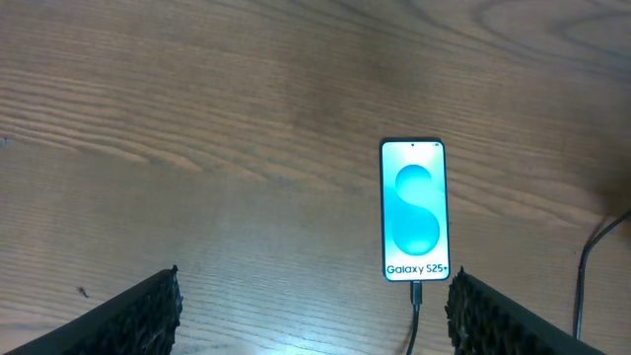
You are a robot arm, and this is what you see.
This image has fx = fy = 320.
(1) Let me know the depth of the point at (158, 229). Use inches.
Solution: 13.7
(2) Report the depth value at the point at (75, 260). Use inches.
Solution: 13.4
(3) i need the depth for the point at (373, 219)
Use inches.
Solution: 14.4
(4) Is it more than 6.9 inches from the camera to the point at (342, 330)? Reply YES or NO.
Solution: YES
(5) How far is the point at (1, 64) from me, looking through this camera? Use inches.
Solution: 13.9
